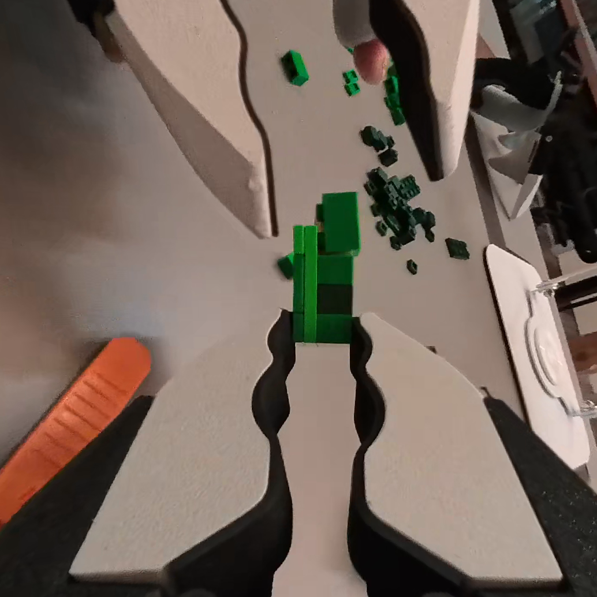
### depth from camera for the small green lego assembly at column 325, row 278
about 12.7 cm

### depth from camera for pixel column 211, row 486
about 7.3 cm

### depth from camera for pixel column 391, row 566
about 6.5 cm

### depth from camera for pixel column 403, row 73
about 12.7 cm

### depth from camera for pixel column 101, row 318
about 15.5 cm

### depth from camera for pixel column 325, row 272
about 12.7 cm

